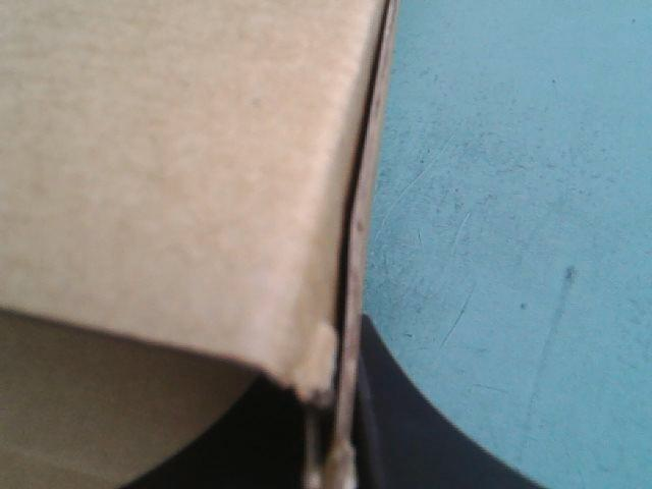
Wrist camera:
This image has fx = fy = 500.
For the surface at x=403, y=47 and the surface at x=557, y=247, whose distance to the camera is larger?
A: the surface at x=557, y=247 B: the surface at x=403, y=47
B
Length of the straight line joining the surface at x=399, y=64 and the surface at x=403, y=47? A rough figure will do.
16 mm
Which one is more distant from the lens: the surface at x=399, y=64 or the surface at x=522, y=285?
A: the surface at x=399, y=64 B: the surface at x=522, y=285
A
Guess how far the surface at x=580, y=86 is from the lens.
A: 654 mm B: 369 mm
B
i need the depth for the surface at x=443, y=69
A: 679 mm B: 378 mm
B
Range to the surface at x=644, y=163?
A: 347 mm B: 124 mm C: 74 mm D: 207 mm
A
